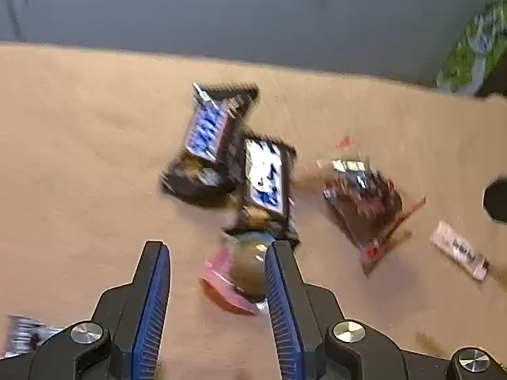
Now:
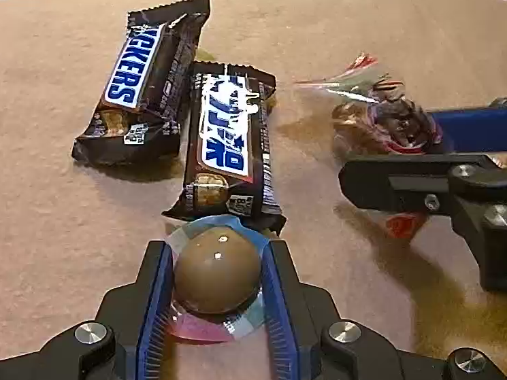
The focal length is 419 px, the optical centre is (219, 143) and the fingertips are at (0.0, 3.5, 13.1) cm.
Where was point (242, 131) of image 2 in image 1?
[276, 182]
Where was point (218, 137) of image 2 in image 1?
[261, 184]
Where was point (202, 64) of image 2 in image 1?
[249, 134]
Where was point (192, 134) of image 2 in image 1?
[243, 179]
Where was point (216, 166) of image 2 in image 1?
[259, 202]
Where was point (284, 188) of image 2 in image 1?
[298, 221]
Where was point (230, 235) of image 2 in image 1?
[270, 245]
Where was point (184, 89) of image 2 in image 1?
[239, 149]
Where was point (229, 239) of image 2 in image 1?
[270, 248]
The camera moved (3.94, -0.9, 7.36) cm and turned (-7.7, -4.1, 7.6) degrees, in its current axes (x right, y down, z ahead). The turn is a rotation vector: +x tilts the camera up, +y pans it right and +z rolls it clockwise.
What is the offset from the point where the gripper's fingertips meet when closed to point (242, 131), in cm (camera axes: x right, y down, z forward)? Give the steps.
In image 1: (276, 182)
Lens distortion: small
Without the rotation = (276, 182) rotated by (7.7, 4.1, -7.6) degrees = (308, 116)
Shift in x = 308 − 242 = 66 px
Pixels from centre = 308 − 219 = 89 px
Depth = (focal length × move right − pixels from centre × move ahead) / shift = (419 × 3.94 − 89 × 7.36) / 66 = (1650.86 − 655.04) / 66 = 995.82 / 66 = 15.1 cm
Right of the camera = (x − centre x) × depth / focal length = (242 − 219) × 15.1 / 419 = 0.8 cm
Down from the camera = (y − centre y) × depth / focal length = (131 − 143) × 15.1 / 419 = -0.4 cm
Offset = (right, down, depth) − fingertips = (0.8, -0.4, 15.1) − (0.0, 3.5, 13.1) = (0.8, -3.9, 2.0) cm
Between the fingers? no
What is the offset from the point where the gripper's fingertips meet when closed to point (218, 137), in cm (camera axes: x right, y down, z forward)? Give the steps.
In image 1: (261, 184)
Lens distortion: small
Without the rotation = (261, 184) rotated by (7.7, 4.1, -7.6) degrees = (293, 120)
Shift in x = 293 − 218 = 75 px
Pixels from centre = 293 − 219 = 74 px
Depth = (focal length × move right − pixels from centre × move ahead) / shift = (419 × 3.94 − 74 × 7.36) / 75 = (1650.86 − 544.64) / 75 = 1106.22 / 75 = 14.7 cm
Right of the camera = (x − centre x) × depth / focal length = (218 − 219) × 14.7 / 419 = 0.0 cm
Down from the camera = (y − centre y) × depth / focal length = (137 − 143) × 14.7 / 419 = -0.2 cm
Offset = (right, down, depth) − fingertips = (0.0, -0.2, 14.7) − (0.0, 3.5, 13.1) = (0.0, -3.7, 1.6) cm
Between the fingers? no
